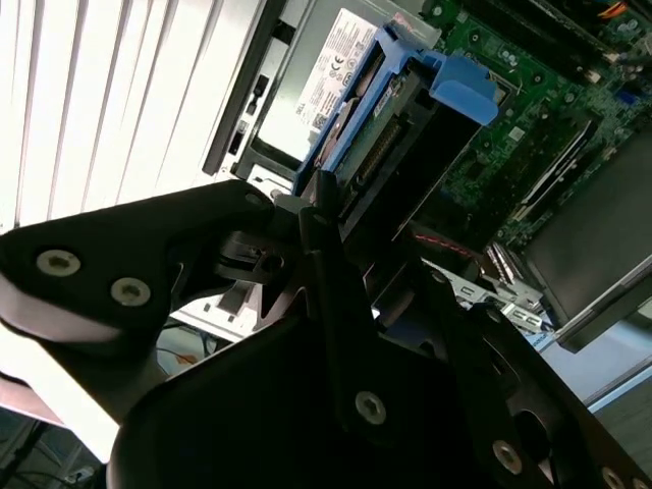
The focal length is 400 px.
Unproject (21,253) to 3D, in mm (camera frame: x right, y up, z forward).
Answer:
(-51, -2, 67)

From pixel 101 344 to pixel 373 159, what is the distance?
0.322 feet

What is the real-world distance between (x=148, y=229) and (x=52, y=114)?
0.482m

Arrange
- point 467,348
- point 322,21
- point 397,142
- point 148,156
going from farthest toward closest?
point 148,156 → point 322,21 → point 397,142 → point 467,348

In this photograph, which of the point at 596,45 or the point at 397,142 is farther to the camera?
the point at 596,45

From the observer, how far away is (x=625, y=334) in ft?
1.726

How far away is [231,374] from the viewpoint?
2.68 inches

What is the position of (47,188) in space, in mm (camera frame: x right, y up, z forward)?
(-354, 68, 509)

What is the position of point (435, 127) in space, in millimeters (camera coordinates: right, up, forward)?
(34, 35, 122)

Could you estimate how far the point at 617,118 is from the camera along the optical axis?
1.302ft

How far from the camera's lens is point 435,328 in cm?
10.1

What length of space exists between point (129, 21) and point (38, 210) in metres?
0.287

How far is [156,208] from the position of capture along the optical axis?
91mm

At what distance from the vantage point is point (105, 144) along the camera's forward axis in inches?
18.52

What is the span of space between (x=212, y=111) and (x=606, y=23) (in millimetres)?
380

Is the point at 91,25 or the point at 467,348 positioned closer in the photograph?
the point at 467,348

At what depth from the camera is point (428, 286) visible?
11.5cm

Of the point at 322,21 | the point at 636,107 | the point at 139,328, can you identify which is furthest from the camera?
the point at 636,107

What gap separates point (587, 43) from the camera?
1.157ft

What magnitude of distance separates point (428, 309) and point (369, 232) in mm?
40

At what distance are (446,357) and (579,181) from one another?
43.4cm

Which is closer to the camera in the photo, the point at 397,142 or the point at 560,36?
the point at 397,142

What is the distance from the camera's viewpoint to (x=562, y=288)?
15.86 inches
